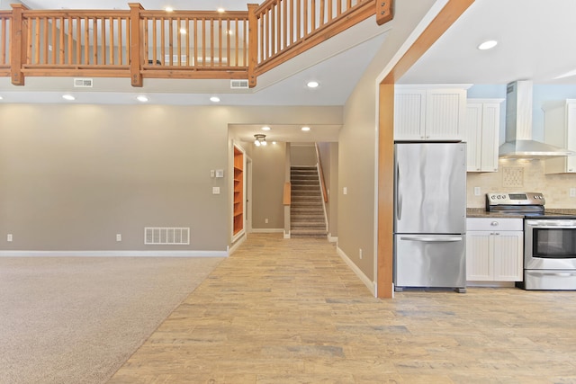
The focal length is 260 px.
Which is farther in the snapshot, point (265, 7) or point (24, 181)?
point (24, 181)

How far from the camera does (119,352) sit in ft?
6.16

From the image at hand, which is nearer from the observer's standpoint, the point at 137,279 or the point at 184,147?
the point at 137,279

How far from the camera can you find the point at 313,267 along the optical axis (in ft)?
13.2

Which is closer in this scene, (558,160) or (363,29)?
(363,29)

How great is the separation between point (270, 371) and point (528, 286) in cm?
328

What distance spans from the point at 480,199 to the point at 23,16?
6989 millimetres

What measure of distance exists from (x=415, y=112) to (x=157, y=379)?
3.47 metres

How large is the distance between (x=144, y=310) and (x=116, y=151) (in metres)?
3.19

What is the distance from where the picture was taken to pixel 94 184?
4586mm

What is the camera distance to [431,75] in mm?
2920

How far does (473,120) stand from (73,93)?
5755 mm

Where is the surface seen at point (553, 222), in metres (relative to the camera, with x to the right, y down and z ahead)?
(3.09, 0.36, 3.06)

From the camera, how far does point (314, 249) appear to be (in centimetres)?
523

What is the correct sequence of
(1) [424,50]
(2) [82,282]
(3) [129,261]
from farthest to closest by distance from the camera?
1. (3) [129,261]
2. (2) [82,282]
3. (1) [424,50]

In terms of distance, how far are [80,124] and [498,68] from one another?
615 centimetres

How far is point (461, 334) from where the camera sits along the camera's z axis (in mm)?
2152

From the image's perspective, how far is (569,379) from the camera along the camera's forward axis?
165cm

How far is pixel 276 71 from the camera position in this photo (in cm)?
346

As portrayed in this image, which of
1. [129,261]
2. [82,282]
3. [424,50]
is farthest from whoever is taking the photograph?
[129,261]

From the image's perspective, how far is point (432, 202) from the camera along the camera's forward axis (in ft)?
9.91

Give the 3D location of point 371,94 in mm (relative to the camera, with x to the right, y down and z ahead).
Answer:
(956, -1116, 3014)

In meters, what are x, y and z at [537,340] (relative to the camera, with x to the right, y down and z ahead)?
(1.98, 1.18, 2.08)
